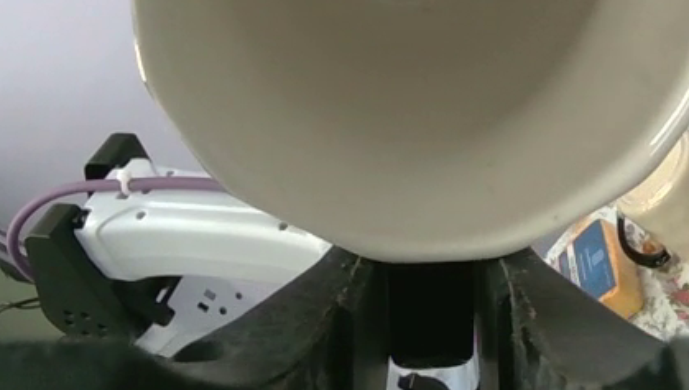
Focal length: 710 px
Please identify which of point column 614, row 277 and point column 638, row 13 is nearest the camera. Tell me briefly.
Answer:
Point column 638, row 13 is nearer.
Checking: how far is point column 441, row 311 from my camera right now? Tell me briefly.
Answer:
That's 129 millimetres.
How far back is point column 157, row 119 relative to point column 212, row 221, as seen by the camera? Tell me briefly.
Answer:
Around 406 millimetres deeper.
